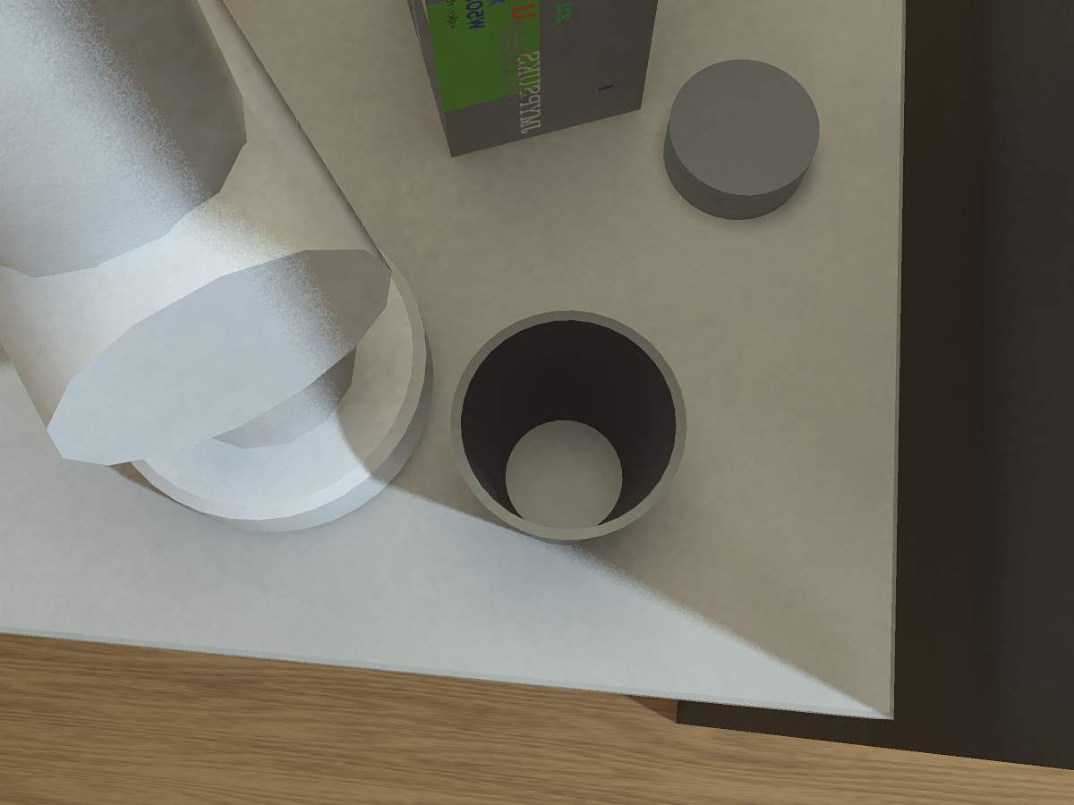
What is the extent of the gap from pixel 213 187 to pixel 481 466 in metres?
0.15

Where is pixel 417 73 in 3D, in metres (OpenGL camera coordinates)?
(-0.046, 0.128, -0.453)

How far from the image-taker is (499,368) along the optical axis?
1.147 ft

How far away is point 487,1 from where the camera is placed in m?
0.35

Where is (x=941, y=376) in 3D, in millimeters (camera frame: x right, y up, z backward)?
(155, 10, -447)

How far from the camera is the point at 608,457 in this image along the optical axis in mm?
409

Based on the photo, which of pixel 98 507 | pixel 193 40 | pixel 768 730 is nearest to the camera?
pixel 193 40

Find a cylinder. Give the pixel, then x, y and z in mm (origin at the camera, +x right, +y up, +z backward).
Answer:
[740, 139], at (74, 95, -420)

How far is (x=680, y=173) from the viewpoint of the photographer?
42.5 centimetres

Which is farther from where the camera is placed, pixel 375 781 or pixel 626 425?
pixel 375 781

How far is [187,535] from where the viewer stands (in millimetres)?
407

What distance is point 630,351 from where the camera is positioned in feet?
1.12

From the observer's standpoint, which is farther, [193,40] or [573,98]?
[573,98]

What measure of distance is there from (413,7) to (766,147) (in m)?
0.14

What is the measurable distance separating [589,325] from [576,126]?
0.14 meters

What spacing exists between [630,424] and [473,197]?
0.382 ft

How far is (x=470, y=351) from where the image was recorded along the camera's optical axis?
1.390ft

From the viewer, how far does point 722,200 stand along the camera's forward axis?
42.2 centimetres
